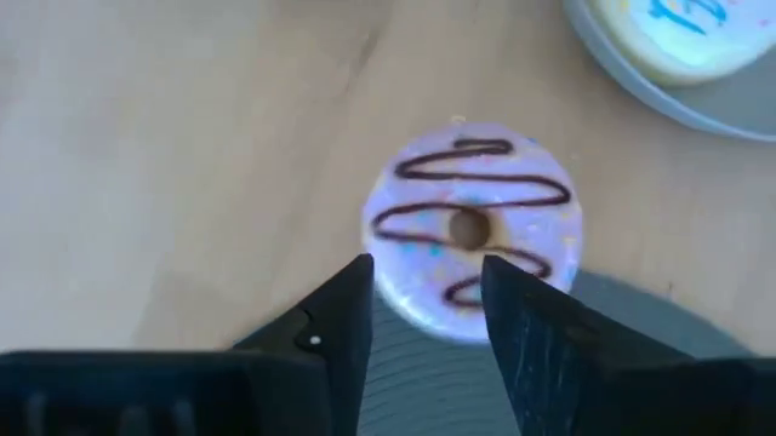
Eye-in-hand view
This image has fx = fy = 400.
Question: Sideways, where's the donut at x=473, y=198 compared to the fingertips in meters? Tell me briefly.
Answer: 0.023 m right, roughly.

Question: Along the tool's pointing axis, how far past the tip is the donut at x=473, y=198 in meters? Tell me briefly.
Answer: Around 0.052 m forward.

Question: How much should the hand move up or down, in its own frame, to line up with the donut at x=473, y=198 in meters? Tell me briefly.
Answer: 0.009 m up in the tool frame.

